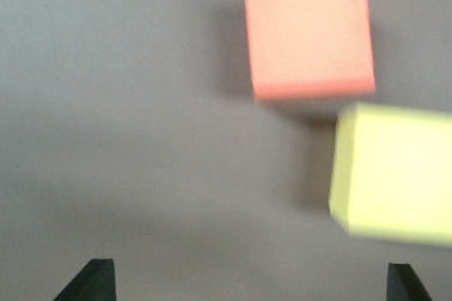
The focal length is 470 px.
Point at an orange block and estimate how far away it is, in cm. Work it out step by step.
Location: (307, 19)
Opposite edges: (249, 37), (368, 27)
Size in the image = sqrt((368 - 249)^2 + (37 - 27)^2) = 119 px
Actual size ≈ 6.0 cm
Depth = focal length * actual size / size in the image = 470 * 6.0 / 119 = 23.7 cm
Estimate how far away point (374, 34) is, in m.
0.295
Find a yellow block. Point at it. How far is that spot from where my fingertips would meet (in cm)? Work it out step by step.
Where the fingertips would meet: at (252, 286), depth ≈ 16.4 cm
Yellow block: at (403, 163), depth ≈ 23.0 cm
Forward = object depth - fingertip depth = 23.0 - 16.4 = 6.6 cm
Right of the fingertips ≈ 7.1 cm
Down from the fingertips ≈ -3.7 cm
Total distance = sqrt(forward^2 + right^2 + down^2) = sqrt(6.6^2 + 7.1^2 + (-3.7)^2) = 10.4 cm
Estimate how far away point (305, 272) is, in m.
0.285
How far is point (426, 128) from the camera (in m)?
0.231
